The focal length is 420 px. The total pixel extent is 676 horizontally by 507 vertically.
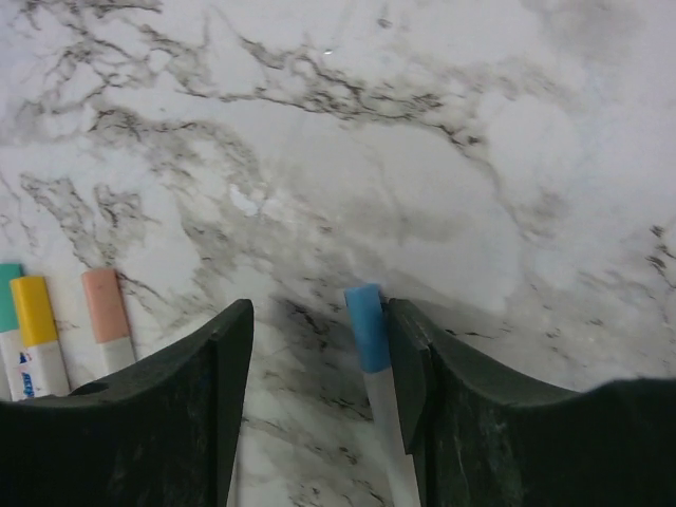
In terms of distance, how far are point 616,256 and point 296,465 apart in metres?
0.140

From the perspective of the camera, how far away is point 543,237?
0.461 feet

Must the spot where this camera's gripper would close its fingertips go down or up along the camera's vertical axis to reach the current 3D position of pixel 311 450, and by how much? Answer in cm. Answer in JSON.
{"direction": "down", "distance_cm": 5.8}

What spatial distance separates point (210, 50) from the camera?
6.55 inches

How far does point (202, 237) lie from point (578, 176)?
141 millimetres

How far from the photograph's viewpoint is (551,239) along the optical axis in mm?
140

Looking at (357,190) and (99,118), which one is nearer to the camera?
(357,190)

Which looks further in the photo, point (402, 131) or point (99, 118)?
point (99, 118)

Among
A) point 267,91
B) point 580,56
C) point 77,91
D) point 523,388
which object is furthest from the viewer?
point 77,91

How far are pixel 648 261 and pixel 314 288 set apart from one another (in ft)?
0.373

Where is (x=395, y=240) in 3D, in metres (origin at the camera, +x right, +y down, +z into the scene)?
(0.020, -0.005, 0.152)

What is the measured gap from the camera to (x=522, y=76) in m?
0.140

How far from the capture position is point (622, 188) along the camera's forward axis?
0.135 metres

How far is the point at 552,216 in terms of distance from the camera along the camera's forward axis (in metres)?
0.140

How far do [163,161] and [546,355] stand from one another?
166mm

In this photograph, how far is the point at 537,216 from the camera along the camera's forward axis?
0.462 ft

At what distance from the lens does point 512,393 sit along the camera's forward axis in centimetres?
6.5

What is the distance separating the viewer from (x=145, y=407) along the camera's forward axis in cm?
6.4

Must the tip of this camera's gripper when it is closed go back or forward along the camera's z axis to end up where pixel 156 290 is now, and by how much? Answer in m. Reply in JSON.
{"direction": "forward", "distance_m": 0.027}

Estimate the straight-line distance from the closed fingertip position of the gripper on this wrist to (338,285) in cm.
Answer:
1.3

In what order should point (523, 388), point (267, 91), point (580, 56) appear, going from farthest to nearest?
point (267, 91) > point (580, 56) > point (523, 388)

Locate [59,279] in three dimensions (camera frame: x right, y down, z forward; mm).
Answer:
(-128, 11, 187)

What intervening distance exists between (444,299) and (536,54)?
0.089 meters

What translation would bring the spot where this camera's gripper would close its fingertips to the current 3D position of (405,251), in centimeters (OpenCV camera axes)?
(3.0, -1.9, 0.2)

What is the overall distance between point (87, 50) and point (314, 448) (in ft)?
0.638

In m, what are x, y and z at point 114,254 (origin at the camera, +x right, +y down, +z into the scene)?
(-0.099, -0.001, 0.180)

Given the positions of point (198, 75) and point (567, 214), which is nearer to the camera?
point (567, 214)
